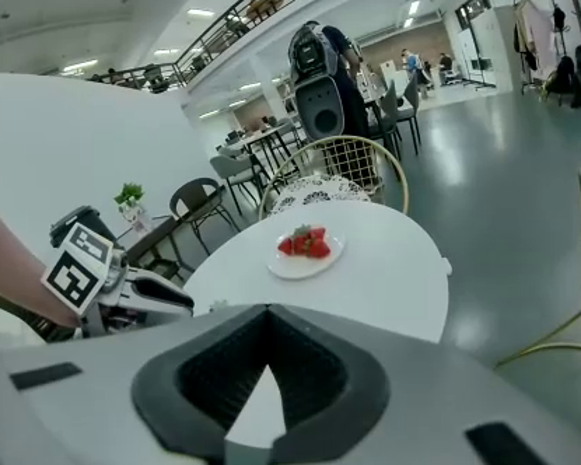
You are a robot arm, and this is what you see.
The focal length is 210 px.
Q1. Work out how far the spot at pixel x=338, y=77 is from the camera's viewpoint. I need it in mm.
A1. The depth is 1148 mm.

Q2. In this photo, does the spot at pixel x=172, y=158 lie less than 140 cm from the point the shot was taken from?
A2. Nope.

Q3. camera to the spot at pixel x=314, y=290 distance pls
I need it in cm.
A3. Maybe 32.3 cm.

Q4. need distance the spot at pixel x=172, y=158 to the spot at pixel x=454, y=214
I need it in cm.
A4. Best guess: 362.4 cm.

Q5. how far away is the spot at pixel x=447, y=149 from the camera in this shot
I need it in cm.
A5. Its depth is about 189.7 cm.

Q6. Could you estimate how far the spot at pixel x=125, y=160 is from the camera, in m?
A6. About 2.334 m from the camera.

